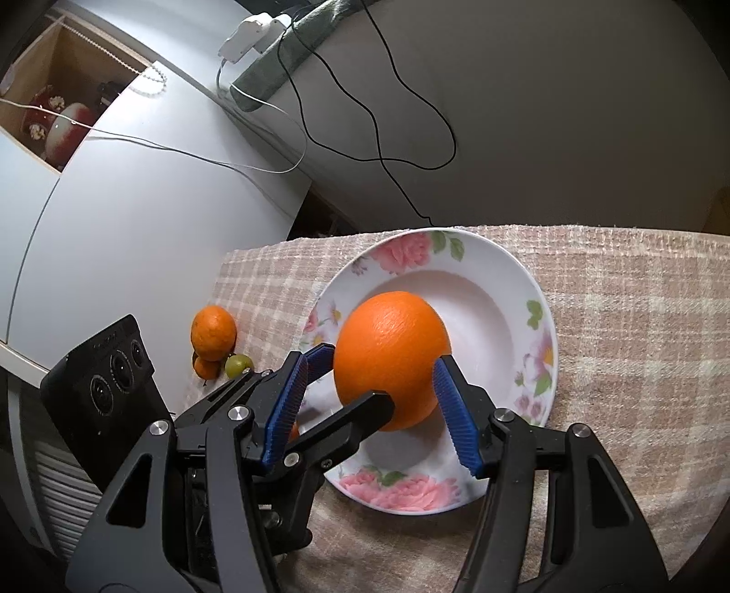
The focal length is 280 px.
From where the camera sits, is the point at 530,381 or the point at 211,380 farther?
the point at 211,380

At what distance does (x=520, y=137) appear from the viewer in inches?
14.16

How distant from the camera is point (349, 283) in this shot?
21.2 centimetres

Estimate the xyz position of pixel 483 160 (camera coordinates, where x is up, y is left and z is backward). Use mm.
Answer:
(232, -213, -442)

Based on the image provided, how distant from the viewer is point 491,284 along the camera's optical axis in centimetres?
15.1

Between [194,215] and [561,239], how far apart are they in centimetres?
56.4

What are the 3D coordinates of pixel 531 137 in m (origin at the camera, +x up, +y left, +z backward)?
(0.244, -0.266, -0.349)

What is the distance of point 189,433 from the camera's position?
0.066m

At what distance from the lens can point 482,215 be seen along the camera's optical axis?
585 mm

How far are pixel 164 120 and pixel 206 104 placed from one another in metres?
0.104

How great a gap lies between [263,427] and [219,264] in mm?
517

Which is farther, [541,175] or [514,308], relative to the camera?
[541,175]

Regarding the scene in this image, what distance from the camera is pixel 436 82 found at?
321mm

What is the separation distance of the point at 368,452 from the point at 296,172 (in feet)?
2.098

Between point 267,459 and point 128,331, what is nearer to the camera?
point 267,459

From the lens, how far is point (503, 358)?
0.447ft

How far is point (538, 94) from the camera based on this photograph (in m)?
0.272
